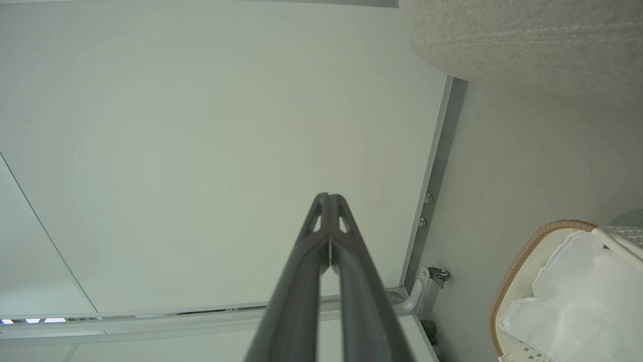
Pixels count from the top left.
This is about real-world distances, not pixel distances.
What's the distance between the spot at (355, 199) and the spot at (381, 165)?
13.1 centimetres

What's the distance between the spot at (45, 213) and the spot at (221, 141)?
56.6 centimetres

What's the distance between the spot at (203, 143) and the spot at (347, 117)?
38.6 centimetres

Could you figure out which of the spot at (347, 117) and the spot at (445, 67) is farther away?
The spot at (347, 117)

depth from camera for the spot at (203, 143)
64.3 centimetres

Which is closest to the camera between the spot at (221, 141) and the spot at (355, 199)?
The spot at (221, 141)

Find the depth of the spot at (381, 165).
72.5 centimetres

